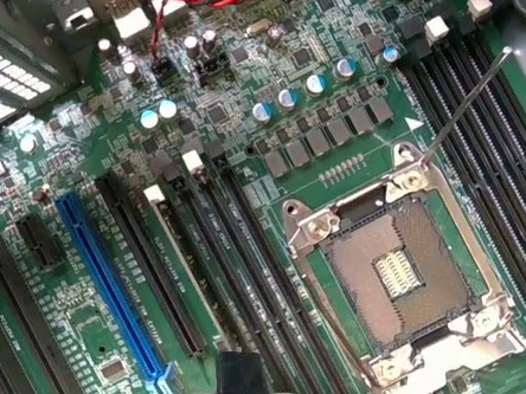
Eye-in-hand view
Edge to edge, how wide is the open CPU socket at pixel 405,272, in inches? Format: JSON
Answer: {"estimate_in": 3.1}
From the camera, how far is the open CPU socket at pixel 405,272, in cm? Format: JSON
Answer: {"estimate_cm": 21.1}
